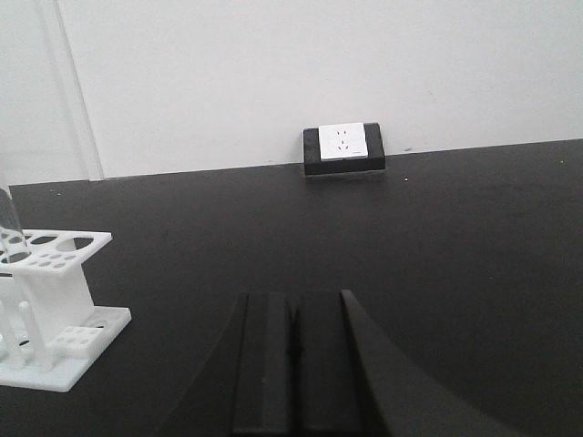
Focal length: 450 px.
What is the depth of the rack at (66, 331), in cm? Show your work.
True size ≈ 14.3 cm
Edge pixels: (66, 230), (66, 391)
Size in the image = 391 − 230 = 161 px
Distance = focal length × true size / size in the image = 450 × 14.3 / 161 = 40.0 cm
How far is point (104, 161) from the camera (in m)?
0.93
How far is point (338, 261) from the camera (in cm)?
50.6
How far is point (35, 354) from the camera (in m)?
0.37
